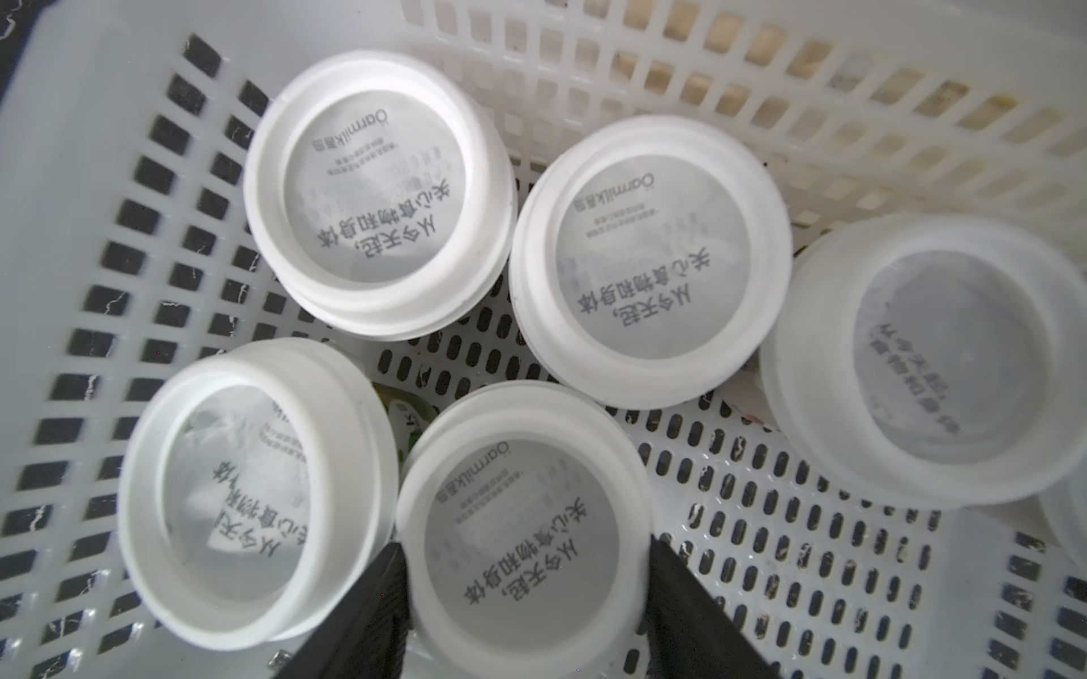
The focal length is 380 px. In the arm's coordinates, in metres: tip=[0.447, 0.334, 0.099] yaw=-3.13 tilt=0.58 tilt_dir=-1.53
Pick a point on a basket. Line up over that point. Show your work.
Basket: pixel (765, 88)
Where the gripper would land: (528, 560)
Error right in the image ≈ 0.063 m
Error up in the image ≈ 0.115 m
Image right, in the arm's axes = (cos(yaw), sin(yaw)) = (cos(-3.13), sin(-3.13)) = (-1.000, -0.012)
Image up, in the arm's axes = (-sin(yaw), cos(yaw)) = (0.012, -1.000)
Move = error right * image right + error up * image up = 0.063 * (-1.000, -0.012) + 0.115 * (0.012, -1.000) = (-0.062, -0.116) m
Goal = tip + move = (0.447, 0.334) + (-0.062, -0.116) = (0.385, 0.218) m
Distance to move = sqrt((-0.062)^2 + (-0.116)^2) = 0.132 m
Lined up before moving (within 0.02 m)? 0.132 >= 0.02, so no
